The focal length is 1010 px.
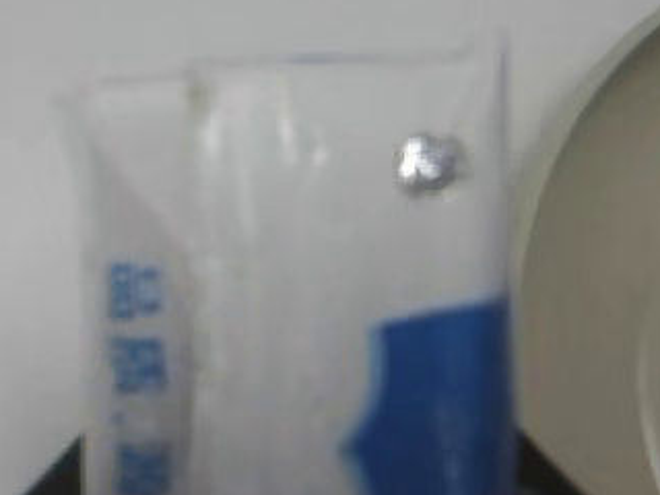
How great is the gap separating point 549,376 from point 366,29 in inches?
3.09

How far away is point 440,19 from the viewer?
0.214 meters

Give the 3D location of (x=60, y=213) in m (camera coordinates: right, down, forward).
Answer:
(-0.049, -0.006, 0.184)

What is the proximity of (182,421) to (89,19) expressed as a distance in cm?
13.7

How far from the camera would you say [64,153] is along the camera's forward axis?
0.612 ft

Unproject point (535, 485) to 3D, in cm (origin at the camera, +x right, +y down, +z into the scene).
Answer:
(1.8, 2.1, 9.4)

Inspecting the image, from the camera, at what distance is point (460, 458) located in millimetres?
75

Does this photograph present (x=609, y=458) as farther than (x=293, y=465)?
Yes

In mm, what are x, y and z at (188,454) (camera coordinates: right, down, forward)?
(-10, 15, 73)

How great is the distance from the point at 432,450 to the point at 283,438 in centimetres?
1.1

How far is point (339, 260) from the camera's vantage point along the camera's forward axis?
0.073 metres

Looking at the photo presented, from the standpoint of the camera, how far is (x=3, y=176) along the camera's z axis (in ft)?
0.597

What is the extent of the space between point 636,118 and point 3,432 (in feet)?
0.459

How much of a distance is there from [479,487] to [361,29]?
5.76 inches

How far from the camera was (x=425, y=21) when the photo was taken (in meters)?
0.213

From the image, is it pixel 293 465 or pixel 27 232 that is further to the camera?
pixel 27 232

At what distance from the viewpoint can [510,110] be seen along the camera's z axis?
21.4 cm

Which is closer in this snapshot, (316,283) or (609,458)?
(316,283)

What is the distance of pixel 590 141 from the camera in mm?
209

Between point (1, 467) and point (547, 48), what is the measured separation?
13.9 cm

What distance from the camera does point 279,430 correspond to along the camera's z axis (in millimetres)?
73
